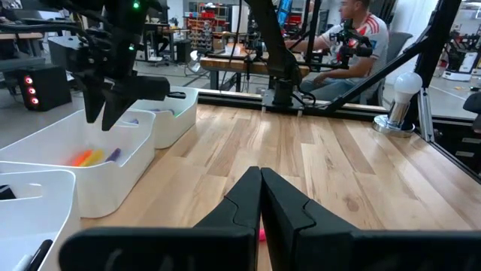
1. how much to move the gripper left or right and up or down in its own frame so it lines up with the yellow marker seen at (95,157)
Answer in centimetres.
left by 27.2 cm; down by 12.5 cm
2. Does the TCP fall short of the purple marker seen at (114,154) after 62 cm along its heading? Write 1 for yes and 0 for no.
0
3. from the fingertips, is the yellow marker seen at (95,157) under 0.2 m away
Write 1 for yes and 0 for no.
0
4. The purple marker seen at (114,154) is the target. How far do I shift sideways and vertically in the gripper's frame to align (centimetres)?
left by 24.5 cm; down by 12.5 cm
